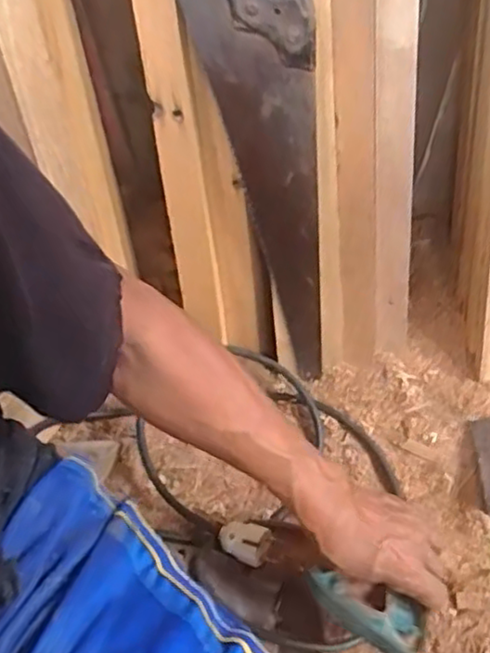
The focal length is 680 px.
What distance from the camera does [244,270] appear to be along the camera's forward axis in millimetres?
737

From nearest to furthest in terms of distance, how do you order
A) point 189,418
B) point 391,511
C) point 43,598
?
1. point 43,598
2. point 189,418
3. point 391,511

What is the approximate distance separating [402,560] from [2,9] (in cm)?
53.5

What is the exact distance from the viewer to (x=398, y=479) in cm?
72.1

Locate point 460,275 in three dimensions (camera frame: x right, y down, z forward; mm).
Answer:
(263, -61, 801)

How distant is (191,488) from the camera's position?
74.0cm

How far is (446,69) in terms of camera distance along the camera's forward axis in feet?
2.889

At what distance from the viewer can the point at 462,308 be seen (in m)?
0.791

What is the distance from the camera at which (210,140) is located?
646 mm

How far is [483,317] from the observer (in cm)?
74.5

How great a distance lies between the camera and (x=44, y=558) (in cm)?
40.6

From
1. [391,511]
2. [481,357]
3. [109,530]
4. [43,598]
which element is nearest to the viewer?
[43,598]

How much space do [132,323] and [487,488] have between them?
417 mm

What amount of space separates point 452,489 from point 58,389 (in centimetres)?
47.6

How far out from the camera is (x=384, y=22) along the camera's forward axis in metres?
0.577

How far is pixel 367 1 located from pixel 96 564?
0.482 meters

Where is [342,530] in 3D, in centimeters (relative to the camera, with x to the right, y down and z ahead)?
(7.9, 16.4, 53.3)

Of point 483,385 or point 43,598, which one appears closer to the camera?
point 43,598

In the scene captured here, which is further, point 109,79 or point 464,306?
point 109,79

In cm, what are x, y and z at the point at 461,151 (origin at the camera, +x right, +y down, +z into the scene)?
(27.8, -22.4, 84.8)

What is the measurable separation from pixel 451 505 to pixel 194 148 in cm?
44.2

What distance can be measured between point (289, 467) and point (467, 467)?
275mm

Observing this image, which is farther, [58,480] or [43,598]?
[58,480]
